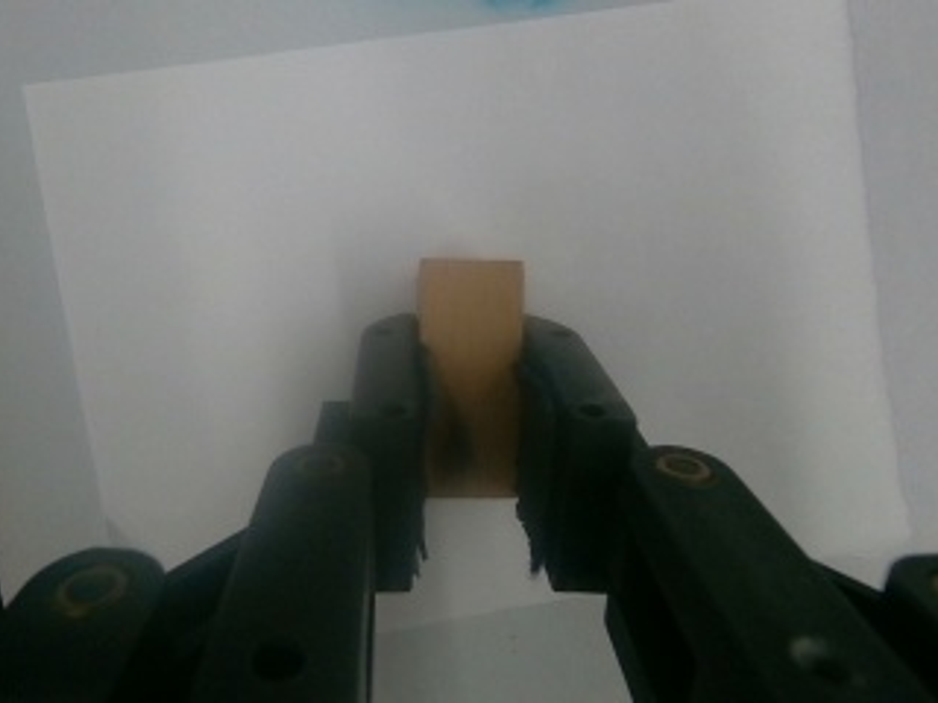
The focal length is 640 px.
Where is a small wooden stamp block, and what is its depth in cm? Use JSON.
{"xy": [467, 329], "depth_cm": 9.2}
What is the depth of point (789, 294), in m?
0.12
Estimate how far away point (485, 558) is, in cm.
12.0
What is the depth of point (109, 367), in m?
0.11
